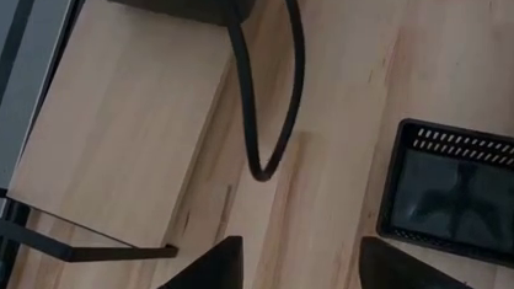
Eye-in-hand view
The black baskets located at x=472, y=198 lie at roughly 39.9 centimeters from the camera.
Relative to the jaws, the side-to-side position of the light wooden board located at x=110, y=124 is 18.7 centimeters left.
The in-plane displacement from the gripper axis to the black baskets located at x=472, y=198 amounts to 19.1 centimeters right and 9.0 centimeters down.
